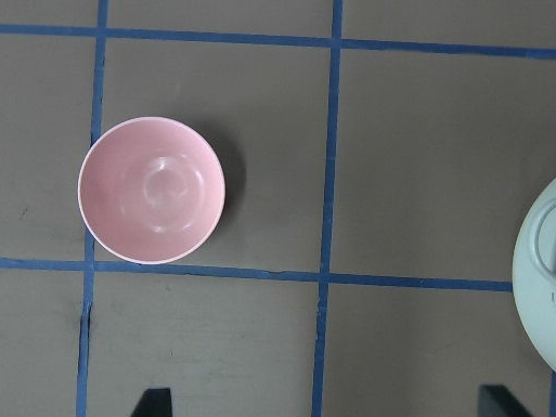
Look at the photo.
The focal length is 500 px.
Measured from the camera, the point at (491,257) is 0.51 metres away.
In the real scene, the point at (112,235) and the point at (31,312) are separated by 0.14 metres, point to point.
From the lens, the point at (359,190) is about 0.51 metres away.
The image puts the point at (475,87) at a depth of 0.51 metres.
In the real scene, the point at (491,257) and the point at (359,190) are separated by 0.15 metres, point to point.
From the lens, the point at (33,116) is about 0.52 metres away.
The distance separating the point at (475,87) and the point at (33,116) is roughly 0.45 metres.
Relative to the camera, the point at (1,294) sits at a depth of 0.52 metres.
